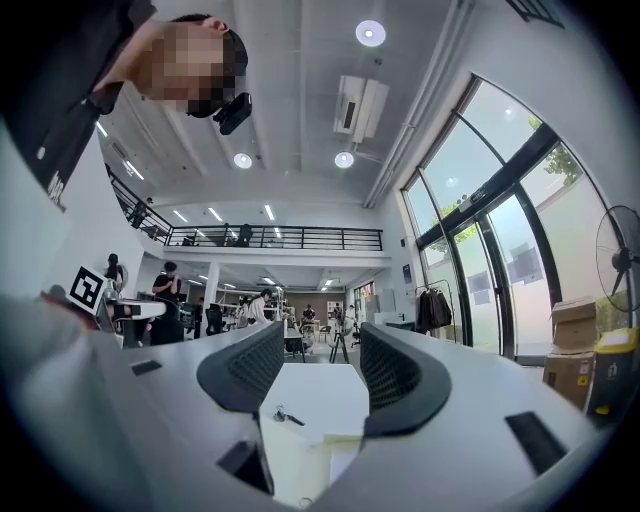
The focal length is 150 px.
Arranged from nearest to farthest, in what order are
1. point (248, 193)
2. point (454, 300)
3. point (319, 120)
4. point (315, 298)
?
1. point (454, 300)
2. point (319, 120)
3. point (248, 193)
4. point (315, 298)

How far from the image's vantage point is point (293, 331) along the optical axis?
2.724 meters

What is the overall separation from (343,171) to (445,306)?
5.091 m

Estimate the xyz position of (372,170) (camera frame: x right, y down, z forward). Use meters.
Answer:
(1.872, -2.898, 4.899)

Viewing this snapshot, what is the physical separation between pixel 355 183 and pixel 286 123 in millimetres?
3150

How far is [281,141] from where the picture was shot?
426.5cm

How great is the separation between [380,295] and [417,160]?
384.9 cm

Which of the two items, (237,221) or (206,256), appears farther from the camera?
(237,221)

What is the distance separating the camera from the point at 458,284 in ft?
7.180

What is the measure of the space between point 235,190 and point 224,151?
1510mm

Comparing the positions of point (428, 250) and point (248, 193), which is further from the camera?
point (248, 193)

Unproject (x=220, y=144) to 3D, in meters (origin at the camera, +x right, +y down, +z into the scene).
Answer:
(-3.569, -3.832, 4.179)

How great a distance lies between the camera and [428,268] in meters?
3.123

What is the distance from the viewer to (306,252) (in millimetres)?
4252

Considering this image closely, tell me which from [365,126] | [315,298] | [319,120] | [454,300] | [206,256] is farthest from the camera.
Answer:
[315,298]

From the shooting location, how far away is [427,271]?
313.5 cm

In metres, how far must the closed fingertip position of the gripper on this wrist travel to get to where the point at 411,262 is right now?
3.915

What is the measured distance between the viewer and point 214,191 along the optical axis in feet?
16.926

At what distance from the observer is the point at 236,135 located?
3.932m

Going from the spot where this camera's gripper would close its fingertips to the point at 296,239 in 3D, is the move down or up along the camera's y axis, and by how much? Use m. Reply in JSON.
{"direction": "up", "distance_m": 0.423}

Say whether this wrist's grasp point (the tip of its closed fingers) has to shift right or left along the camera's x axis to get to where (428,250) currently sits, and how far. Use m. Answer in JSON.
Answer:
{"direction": "right", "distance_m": 2.569}

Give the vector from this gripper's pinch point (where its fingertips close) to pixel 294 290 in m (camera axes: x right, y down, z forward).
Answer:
(-1.215, 1.812, 6.918)

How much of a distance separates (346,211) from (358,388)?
5021 mm

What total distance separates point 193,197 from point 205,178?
3.186ft

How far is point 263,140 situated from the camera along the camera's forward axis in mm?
4035

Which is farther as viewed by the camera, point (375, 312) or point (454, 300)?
point (375, 312)

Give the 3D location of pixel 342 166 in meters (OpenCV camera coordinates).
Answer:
(0.619, -2.358, 3.867)
